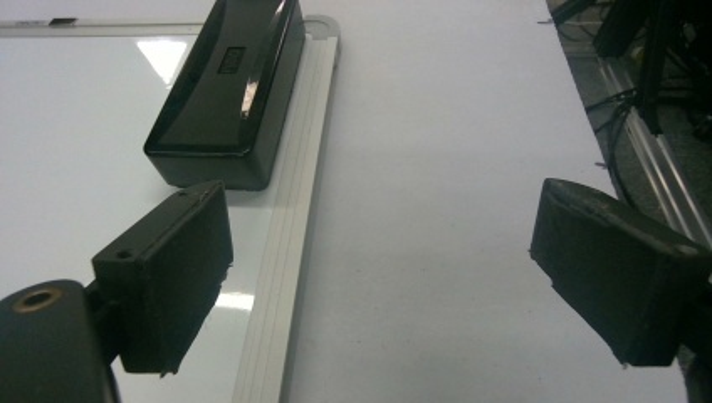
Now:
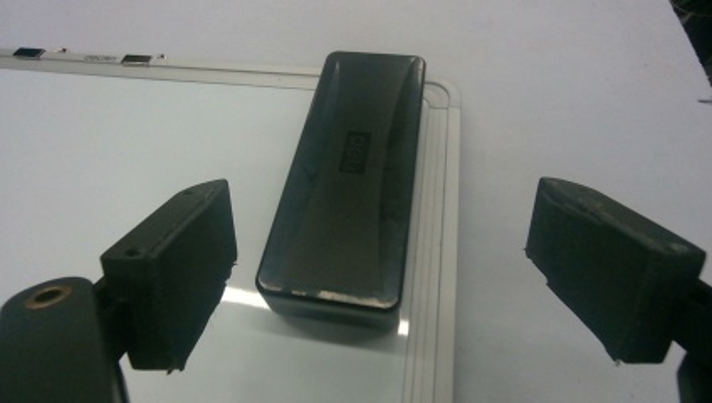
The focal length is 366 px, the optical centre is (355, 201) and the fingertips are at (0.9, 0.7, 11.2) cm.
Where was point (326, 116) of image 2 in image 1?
[212, 38]
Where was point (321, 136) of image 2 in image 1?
[206, 51]
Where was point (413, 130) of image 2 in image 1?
[281, 40]
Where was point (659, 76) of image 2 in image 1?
[509, 6]
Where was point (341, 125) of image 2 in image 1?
[223, 42]
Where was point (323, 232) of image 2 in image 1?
[199, 112]
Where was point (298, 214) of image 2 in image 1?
[180, 103]
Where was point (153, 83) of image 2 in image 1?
[78, 39]
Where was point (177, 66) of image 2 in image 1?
[99, 24]
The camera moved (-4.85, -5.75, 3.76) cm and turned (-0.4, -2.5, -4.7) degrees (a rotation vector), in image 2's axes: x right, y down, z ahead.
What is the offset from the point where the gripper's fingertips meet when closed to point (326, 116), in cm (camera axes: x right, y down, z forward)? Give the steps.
Same point in image 1: (212, 38)
Lens distortion: small
Without the rotation = (212, 38) rotated by (0.4, 2.5, 4.7) degrees = (243, 27)
Parallax in y = 27 - 116 = -89 px
Pixels from centre = 27 - 201 = -174 px
Depth = (focal length * move down - pixels from centre * move ahead) / parallax = (366 * (-5.75) - (-174) * 3.76) / (-89) = (-2104.5 - (-654.24)) / (-89) = -1450.26 / (-89) = 16.3 cm
Right of the camera = (x - centre x) * depth / focal length = (326 - 355) * 16.3 / 366 = -1.3 cm
Down from the camera = (y - centre y) * depth / focal length = (116 - 201) * 16.3 / 366 = -3.8 cm
Offset = (right, down, depth) - fingertips = (-1.3, -3.8, 16.3) - (0.9, 0.7, 11.2) = (-2.2, -4.5, 5.1) cm
Would closing now pinch that exact spot? no
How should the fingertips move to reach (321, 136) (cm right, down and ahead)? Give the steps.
Same point in image 1: (206, 51)
Lens distortion: small
Without the rotation = (206, 51) rotated by (0.4, 2.5, 4.7) degrees = (237, 39)
Parallax in y = 39 - 136 = -97 px
Pixels from centre = 39 - 201 = -162 px
Depth = (focal length * move down - pixels from centre * move ahead) / parallax = (366 * (-5.75) - (-162) * 3.76) / (-97) = (-2104.5 - (-609.12)) / (-97) = -1495.38 / (-97) = 15.4 cm
Right of the camera = (x - centre x) * depth / focal length = (321 - 355) * 15.4 / 366 = -1.4 cm
Down from the camera = (y - centre y) * depth / focal length = (136 - 201) * 15.4 / 366 = -2.7 cm
Offset = (right, down, depth) - fingertips = (-1.4, -2.7, 15.4) - (0.9, 0.7, 11.2) = (-2.3, -3.4, 4.2) cm
Would closing now pinch that exact spot? no
